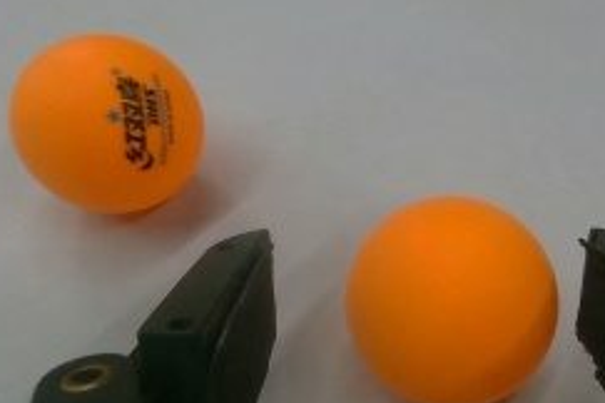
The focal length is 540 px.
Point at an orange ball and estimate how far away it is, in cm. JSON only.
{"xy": [451, 287], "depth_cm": 8.8}
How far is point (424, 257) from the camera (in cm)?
9.1
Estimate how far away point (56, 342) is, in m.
0.114
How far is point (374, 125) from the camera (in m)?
0.164
